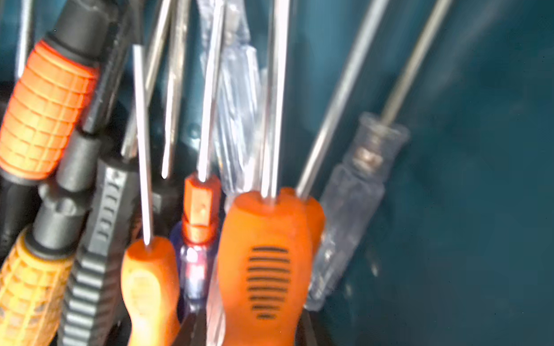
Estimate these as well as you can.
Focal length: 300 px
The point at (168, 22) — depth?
It's roughly 85 millimetres from the lens.
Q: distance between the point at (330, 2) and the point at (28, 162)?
102 millimetres
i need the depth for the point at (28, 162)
86 millimetres.
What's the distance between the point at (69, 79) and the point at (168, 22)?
About 32 millimetres apart.
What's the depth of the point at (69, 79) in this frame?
It's 78 millimetres away.
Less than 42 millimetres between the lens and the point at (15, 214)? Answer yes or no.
no
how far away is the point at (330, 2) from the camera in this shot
The camera is 89 millimetres from the point at (330, 2).
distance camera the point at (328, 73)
Depth: 99 millimetres.
